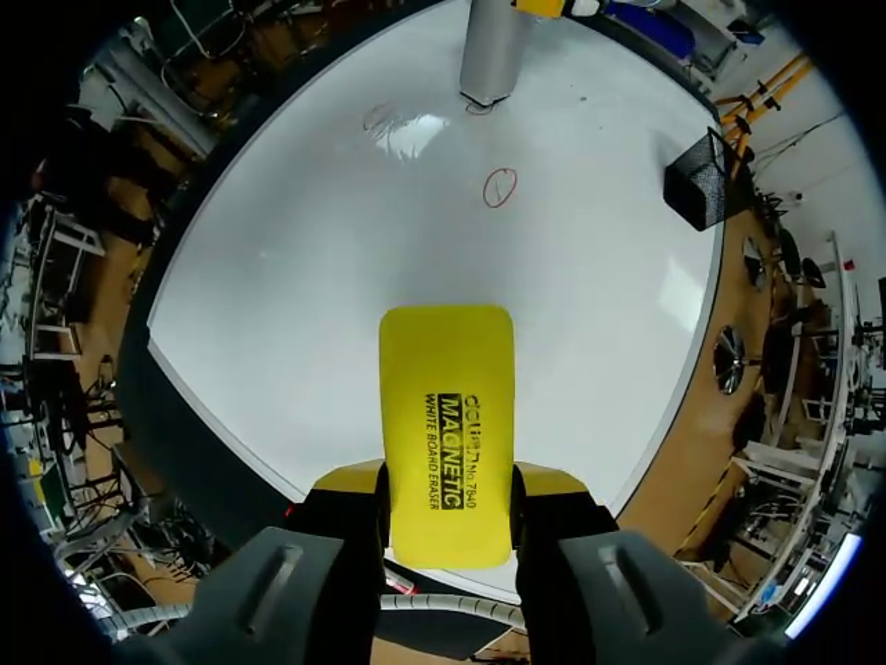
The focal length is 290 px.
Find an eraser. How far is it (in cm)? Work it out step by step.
Position in the image: (446, 376)
Endpoints: (382, 437), (514, 437)
Apparent size = 514 − 382 = 132 px
Physical size ≈ 4.5 cm
Depth = focal length × physical size ÷ apparent size = 290 × 4.5 ÷ 132 = 9.9 cm
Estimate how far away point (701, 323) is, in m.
0.239
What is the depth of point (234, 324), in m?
0.228
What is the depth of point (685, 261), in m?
0.242
